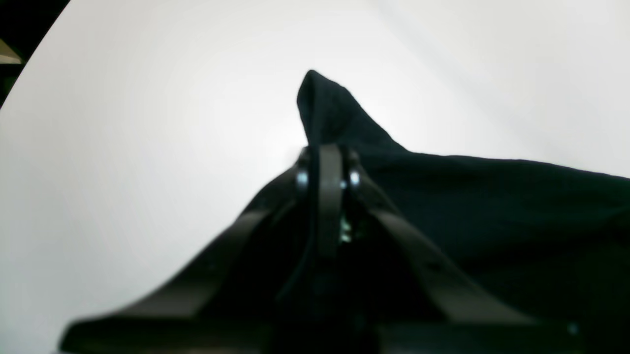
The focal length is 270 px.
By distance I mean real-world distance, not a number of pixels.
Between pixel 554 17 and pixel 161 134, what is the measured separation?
337mm

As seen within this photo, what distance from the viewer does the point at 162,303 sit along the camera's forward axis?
0.162 ft

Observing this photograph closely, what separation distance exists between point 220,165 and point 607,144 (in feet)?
0.903

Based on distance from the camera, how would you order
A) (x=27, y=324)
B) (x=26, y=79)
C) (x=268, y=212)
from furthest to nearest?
1. (x=26, y=79)
2. (x=27, y=324)
3. (x=268, y=212)

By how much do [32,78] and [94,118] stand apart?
75 millimetres

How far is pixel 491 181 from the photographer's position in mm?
169

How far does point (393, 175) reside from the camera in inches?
6.63

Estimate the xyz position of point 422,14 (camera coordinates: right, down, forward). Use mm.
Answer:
(86, -140, 225)

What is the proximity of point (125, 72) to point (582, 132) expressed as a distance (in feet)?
1.153

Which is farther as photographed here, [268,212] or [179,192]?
[179,192]

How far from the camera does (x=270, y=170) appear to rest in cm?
18.6

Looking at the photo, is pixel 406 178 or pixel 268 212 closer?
pixel 268 212

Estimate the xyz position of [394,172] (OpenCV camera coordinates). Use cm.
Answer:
(4.7, -0.5, 16.9)

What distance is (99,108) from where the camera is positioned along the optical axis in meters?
0.205

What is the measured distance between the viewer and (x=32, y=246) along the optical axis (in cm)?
17.2

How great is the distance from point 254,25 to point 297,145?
118mm

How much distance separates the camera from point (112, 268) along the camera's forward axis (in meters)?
0.167

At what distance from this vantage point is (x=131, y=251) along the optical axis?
0.557ft

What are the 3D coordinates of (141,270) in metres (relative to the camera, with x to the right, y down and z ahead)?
(-0.112, 0.057, 0.166)

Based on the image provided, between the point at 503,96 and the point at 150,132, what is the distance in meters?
0.267

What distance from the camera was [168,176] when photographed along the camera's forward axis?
18.7 centimetres

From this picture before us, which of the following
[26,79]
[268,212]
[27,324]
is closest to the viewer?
[268,212]
